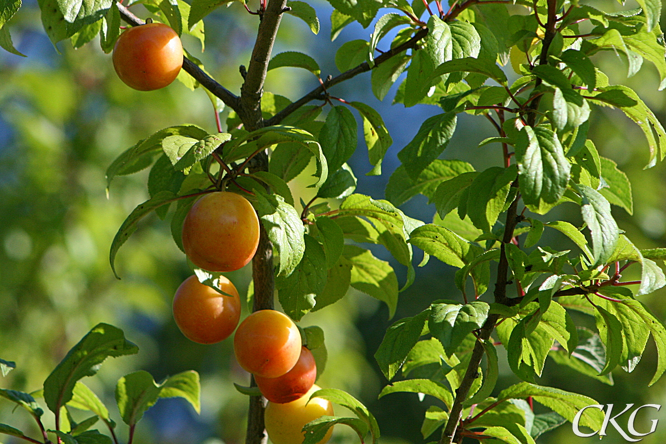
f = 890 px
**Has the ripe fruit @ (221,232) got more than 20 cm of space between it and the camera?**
yep

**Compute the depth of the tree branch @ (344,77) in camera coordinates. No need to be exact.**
approximately 48 cm

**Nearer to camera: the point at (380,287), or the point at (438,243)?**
the point at (438,243)

